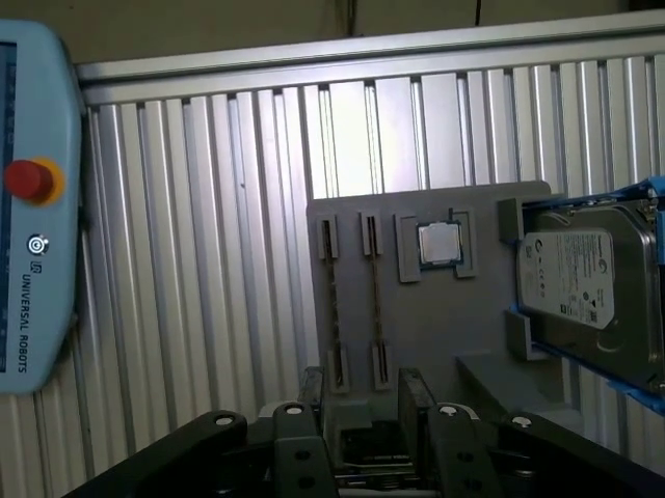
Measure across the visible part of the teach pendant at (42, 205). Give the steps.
Actual size: about 28.5 cm
Edges: (42, 25), (42, 385)
Size in the image = 385 - 25 = 360 px
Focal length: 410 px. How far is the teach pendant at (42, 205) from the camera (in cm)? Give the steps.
Depth = focal length * actual size / size in the image = 410 * 28.5 / 360 = 32.5 cm
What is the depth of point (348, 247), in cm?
34.7
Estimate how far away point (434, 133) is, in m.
0.35
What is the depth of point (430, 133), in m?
0.35
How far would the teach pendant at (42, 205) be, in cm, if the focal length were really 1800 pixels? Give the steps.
Depth = focal length * actual size / size in the image = 1800 * 28.5 / 360 = 142.5 cm
